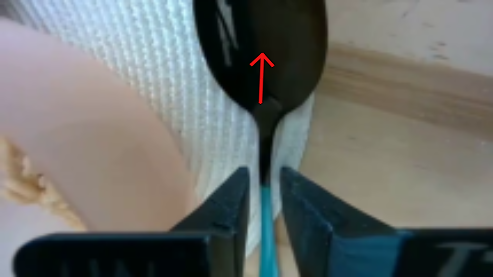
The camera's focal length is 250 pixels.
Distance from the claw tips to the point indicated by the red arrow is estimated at 5.3 cm.
